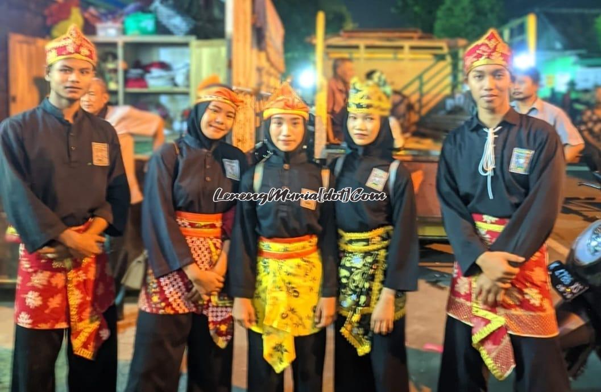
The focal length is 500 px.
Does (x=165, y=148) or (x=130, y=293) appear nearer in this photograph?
(x=165, y=148)

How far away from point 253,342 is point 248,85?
9.21 feet

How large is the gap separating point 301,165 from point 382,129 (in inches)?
13.5

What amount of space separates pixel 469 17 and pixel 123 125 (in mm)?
5439

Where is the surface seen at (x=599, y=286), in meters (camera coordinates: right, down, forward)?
(1.23, 0.37, 2.05)

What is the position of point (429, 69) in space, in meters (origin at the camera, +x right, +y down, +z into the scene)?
(2.07, -2.04, 8.03)

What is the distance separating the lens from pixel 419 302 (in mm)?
3631

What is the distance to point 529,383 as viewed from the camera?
1.74 metres

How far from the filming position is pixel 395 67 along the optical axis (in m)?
8.07

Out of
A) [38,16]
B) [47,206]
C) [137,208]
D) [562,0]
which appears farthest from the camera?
[38,16]

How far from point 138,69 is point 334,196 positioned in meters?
3.78

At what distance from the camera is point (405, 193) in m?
1.90

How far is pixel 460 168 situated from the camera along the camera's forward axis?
1842mm

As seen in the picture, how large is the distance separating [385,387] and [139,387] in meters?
0.95

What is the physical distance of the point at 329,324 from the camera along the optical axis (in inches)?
75.6

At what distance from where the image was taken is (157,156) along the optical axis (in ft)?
6.36

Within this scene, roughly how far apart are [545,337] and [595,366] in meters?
1.44

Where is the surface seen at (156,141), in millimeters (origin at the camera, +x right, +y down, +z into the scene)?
(-1117, -420, 3875)

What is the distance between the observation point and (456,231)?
180 centimetres

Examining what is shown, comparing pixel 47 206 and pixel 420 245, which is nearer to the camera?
pixel 47 206

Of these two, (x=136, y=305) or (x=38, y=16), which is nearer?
(x=136, y=305)

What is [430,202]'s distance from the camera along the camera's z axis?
2826 millimetres

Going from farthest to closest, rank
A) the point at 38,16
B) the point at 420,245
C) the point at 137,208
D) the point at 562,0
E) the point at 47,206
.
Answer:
1. the point at 38,16
2. the point at 562,0
3. the point at 137,208
4. the point at 420,245
5. the point at 47,206
